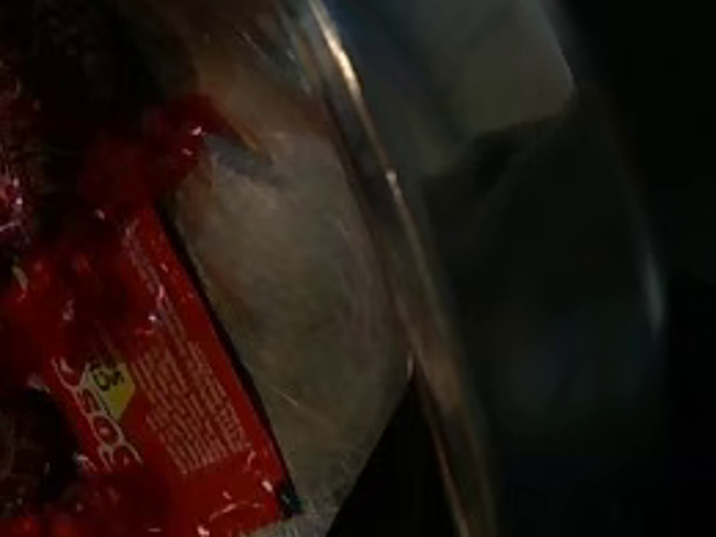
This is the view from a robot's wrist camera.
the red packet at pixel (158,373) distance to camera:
16 centimetres
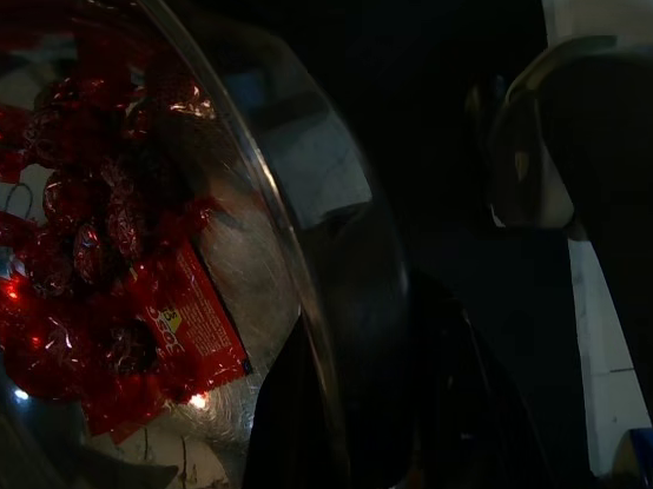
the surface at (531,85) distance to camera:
23 centimetres
